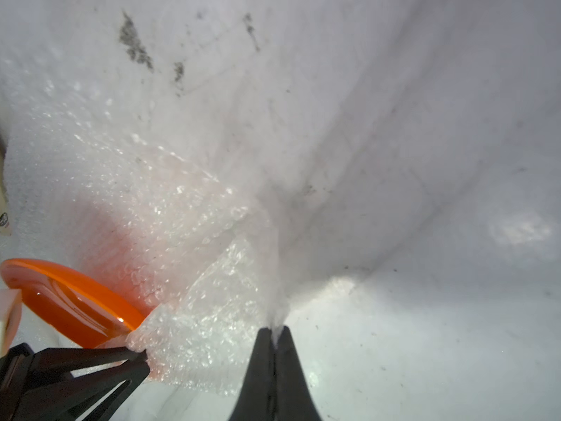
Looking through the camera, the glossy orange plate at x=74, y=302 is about 18 centimetres away.
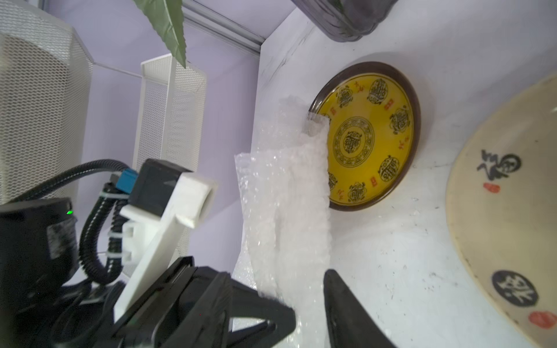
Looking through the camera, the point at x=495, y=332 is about 13 centimetres away.
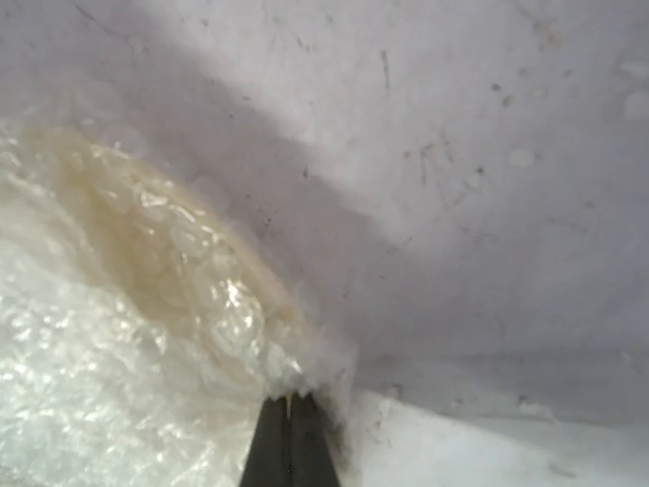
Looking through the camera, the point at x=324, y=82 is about 8 centimetres away.
